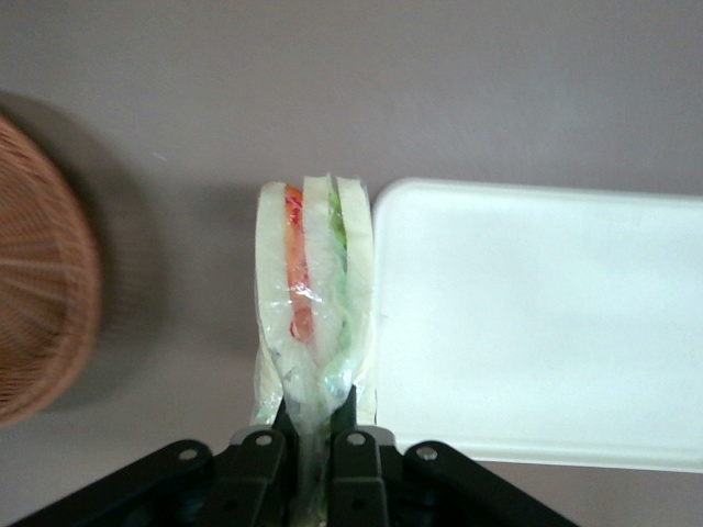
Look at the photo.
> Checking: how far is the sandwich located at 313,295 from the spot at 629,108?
Roughly 34.1cm.
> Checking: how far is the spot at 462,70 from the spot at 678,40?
Roughly 16.6cm.
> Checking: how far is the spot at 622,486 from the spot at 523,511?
Roughly 45.9cm.
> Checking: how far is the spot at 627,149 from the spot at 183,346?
Roughly 42.6cm.
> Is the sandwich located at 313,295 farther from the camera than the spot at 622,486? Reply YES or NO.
NO
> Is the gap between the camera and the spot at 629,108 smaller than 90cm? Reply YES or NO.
YES
